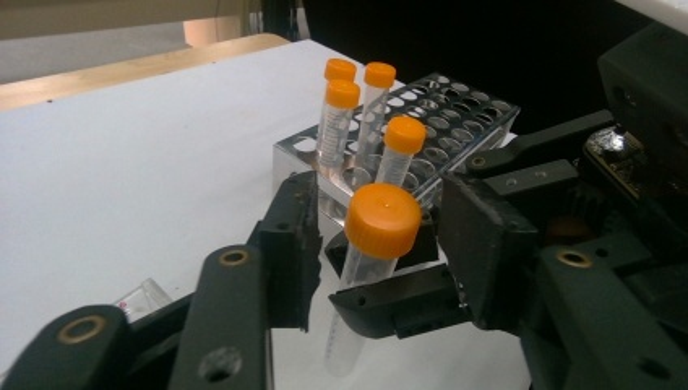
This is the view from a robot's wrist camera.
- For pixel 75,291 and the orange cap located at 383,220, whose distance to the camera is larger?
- pixel 75,291
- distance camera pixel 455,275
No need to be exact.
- 0.11 m
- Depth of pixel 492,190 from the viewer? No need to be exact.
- 0.09 m
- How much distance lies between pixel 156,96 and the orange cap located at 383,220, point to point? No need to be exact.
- 0.39 m
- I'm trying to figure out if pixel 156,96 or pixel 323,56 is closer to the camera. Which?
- pixel 156,96
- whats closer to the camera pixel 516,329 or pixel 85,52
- pixel 516,329
